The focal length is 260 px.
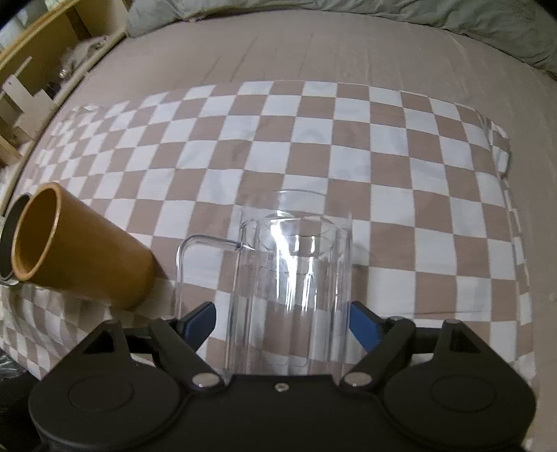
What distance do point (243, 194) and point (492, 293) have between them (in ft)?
0.802

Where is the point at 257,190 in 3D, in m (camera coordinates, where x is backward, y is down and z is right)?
(-0.230, -0.046, -0.025)

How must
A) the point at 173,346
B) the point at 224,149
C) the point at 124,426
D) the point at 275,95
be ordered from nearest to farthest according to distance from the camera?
the point at 124,426 → the point at 173,346 → the point at 224,149 → the point at 275,95

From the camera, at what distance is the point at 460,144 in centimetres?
22.4

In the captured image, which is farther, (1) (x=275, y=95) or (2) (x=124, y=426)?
(1) (x=275, y=95)

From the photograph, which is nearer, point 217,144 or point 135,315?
point 135,315

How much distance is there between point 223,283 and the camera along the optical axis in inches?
8.03

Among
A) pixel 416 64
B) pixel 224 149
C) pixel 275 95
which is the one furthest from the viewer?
pixel 416 64

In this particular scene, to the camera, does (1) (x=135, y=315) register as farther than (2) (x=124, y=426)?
Yes

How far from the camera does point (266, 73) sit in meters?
0.417

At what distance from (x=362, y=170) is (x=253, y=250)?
0.143m

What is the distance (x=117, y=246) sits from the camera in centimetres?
16.4

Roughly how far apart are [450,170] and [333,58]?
14.36 inches

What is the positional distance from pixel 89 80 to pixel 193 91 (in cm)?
59.3

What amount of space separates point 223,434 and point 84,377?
0.135 feet

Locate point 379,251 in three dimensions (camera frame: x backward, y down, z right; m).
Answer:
(-0.198, 0.008, 0.075)

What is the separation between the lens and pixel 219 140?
10.08 inches

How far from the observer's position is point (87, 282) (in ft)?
0.462

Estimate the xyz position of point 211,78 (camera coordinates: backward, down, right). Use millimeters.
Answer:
(-432, -328, -147)

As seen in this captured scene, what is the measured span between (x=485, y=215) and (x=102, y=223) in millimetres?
328

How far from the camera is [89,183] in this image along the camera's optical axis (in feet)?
0.874

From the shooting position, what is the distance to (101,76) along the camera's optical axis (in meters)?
0.499

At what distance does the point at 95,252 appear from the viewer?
0.139 meters
